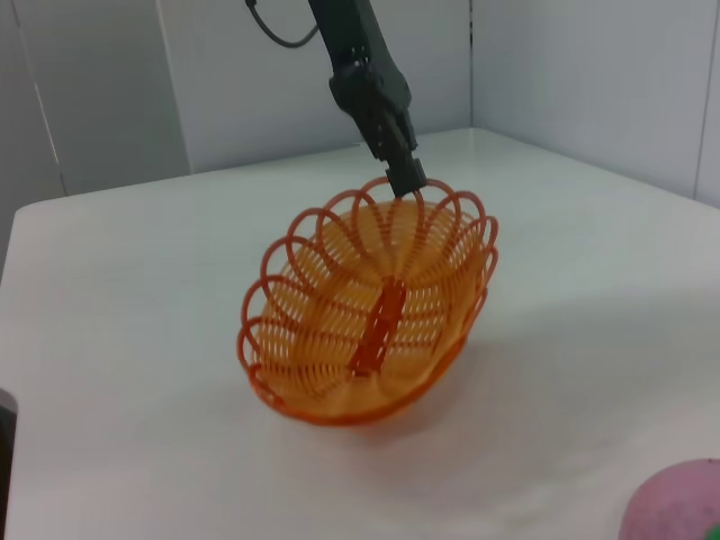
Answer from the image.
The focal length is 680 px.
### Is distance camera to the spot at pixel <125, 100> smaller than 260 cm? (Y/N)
Y

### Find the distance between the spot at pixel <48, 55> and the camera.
99.9 cm

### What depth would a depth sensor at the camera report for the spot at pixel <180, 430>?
36.8 cm

